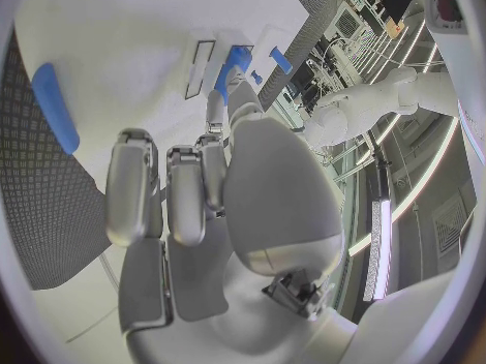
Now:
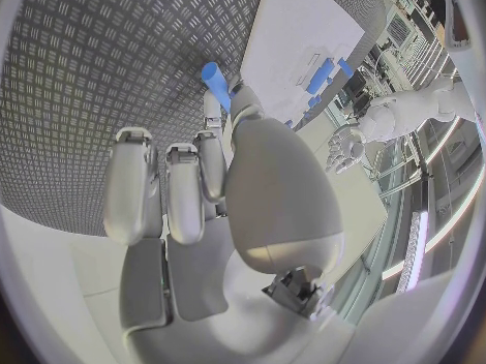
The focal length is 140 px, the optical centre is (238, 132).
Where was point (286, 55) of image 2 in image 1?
[137, 56]
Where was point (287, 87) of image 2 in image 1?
[179, 101]
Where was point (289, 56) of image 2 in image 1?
[144, 57]
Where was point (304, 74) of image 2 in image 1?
[198, 80]
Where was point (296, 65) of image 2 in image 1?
[176, 67]
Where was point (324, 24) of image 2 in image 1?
out of view
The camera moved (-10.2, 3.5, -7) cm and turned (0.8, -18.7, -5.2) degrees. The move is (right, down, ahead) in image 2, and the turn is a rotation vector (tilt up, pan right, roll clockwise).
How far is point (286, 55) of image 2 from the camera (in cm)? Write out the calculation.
In image 1: (137, 56)
Lens distortion: too large to triangulate
Depth by eye: about 16.7 cm
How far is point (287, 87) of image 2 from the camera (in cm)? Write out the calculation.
In image 1: (179, 101)
Lens distortion: too large to triangulate
Depth by eye: about 23.7 cm
